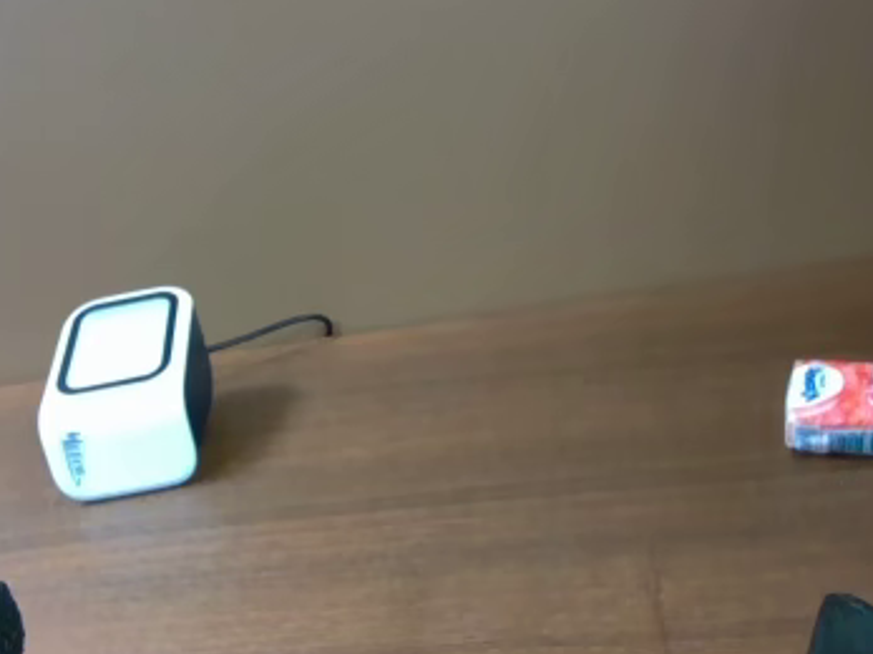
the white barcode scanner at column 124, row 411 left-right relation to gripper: Left.
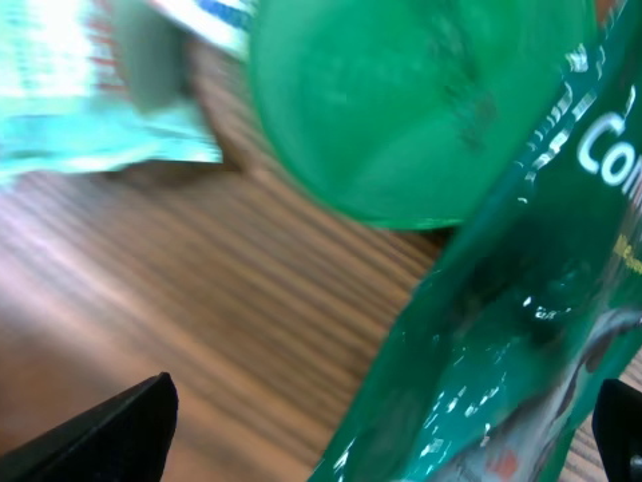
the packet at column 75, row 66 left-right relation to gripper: Left.
